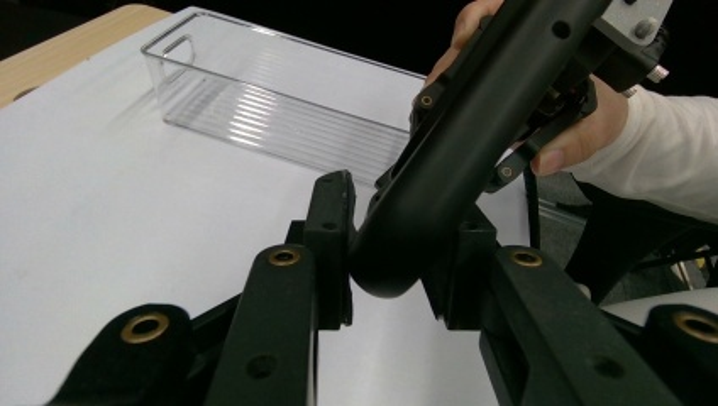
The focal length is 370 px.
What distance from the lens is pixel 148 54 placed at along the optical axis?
0.306 m

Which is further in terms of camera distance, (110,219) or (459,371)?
(110,219)

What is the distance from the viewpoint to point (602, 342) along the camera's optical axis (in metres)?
0.052

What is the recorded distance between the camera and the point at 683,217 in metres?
0.388

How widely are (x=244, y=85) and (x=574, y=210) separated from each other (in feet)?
5.126

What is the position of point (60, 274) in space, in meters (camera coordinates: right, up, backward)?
(-0.203, -0.049, -0.247)

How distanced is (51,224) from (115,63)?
22.4 cm

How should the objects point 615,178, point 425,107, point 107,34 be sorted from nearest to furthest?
point 425,107 < point 615,178 < point 107,34

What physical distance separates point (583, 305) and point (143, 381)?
6.8 centimetres

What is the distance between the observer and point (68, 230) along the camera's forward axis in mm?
269

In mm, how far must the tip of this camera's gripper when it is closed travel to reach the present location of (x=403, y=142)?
306

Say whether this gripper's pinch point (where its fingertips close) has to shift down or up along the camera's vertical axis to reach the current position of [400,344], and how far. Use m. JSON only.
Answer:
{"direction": "down", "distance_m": 0.098}

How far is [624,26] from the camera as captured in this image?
0.133 meters

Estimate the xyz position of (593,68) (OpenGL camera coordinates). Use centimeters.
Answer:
(9.7, 5.6, -15.1)

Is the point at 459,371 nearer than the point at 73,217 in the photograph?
Yes

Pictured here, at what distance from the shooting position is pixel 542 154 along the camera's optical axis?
7.27 inches

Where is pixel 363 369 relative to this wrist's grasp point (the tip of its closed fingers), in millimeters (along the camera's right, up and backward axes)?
(-7, -109, -132)

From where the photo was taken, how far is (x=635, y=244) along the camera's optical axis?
0.445 metres

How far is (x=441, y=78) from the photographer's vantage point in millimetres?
186

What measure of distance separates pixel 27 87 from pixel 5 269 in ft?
0.814

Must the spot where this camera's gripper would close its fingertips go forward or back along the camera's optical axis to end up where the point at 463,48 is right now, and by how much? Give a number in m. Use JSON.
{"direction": "forward", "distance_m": 0.075}

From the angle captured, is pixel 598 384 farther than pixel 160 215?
No

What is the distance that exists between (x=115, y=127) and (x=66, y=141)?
0.131ft

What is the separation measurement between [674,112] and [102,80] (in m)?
0.501

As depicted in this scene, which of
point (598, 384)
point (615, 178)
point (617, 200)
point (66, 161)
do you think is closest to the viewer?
point (598, 384)

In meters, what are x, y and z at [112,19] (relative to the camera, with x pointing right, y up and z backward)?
(-0.339, 0.253, -0.501)

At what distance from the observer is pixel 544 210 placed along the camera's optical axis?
4.893 ft
